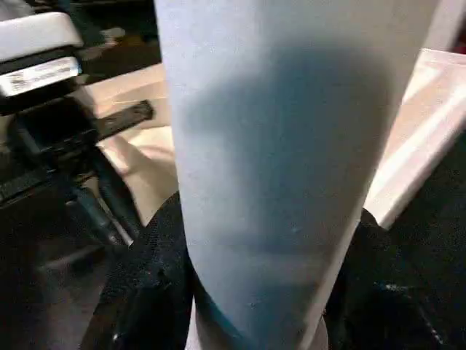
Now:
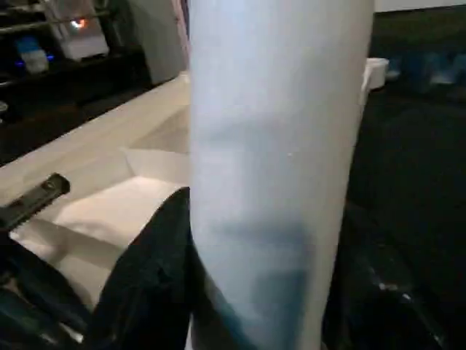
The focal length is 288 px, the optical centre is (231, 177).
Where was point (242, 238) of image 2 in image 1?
moved
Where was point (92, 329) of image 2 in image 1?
on the gripper
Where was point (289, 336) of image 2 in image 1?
on the gripper
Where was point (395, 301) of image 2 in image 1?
on the gripper
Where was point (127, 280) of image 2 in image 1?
on the gripper
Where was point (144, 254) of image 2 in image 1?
on the gripper
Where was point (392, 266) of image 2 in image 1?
on the gripper
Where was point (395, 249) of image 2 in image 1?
on the gripper
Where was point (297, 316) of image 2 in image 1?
on the gripper
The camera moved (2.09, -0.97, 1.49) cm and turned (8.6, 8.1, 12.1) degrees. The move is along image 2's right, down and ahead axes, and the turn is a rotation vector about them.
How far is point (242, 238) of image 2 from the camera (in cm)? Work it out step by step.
Same point in image 1: it moved, so can't triangulate
Depth by eye: about 6.1 cm
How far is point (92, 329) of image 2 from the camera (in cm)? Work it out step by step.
Same point in image 1: it moves with the camera, so can't triangulate
Depth by eye: about 5.4 cm
